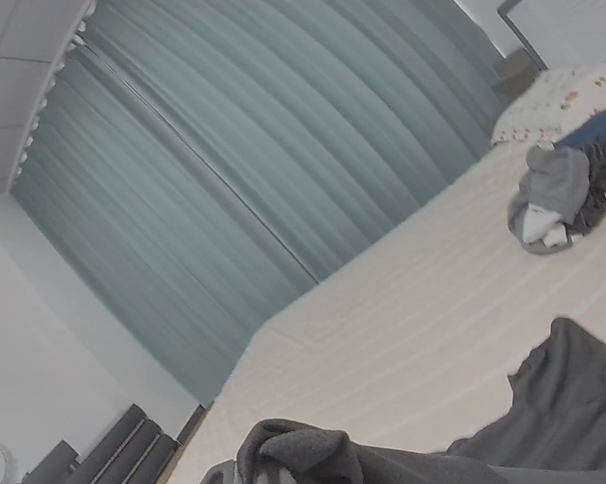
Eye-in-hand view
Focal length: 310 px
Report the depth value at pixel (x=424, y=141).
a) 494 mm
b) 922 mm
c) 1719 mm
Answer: c) 1719 mm
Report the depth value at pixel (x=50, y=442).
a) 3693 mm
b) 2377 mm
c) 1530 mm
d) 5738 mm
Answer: c) 1530 mm
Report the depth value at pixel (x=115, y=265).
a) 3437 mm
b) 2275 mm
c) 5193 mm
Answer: b) 2275 mm
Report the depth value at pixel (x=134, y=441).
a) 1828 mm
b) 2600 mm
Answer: a) 1828 mm
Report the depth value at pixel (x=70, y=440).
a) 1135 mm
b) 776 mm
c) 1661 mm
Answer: c) 1661 mm
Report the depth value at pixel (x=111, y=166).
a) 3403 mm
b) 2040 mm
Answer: b) 2040 mm
